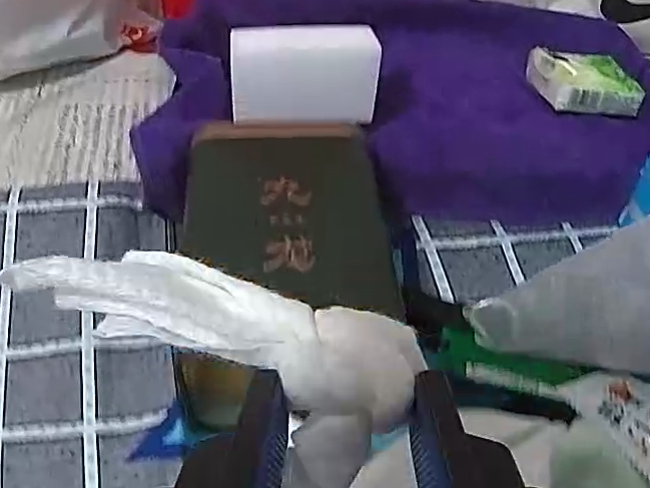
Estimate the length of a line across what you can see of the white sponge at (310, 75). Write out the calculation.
True span: about 8.0 cm
Edges: (230, 75), (379, 75)
Apparent span = 379 - 230 = 149 px
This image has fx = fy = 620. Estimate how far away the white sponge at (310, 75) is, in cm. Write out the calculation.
Distance = focal length * true span / apparent span = 620 * 8.0 / 149 = 33.3 cm
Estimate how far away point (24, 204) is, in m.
0.28
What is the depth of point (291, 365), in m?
0.12
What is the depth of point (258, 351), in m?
0.13
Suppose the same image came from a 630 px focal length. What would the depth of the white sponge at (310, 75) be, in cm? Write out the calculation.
Distance = focal length * true span / apparent span = 630 * 8.0 / 149 = 33.8 cm
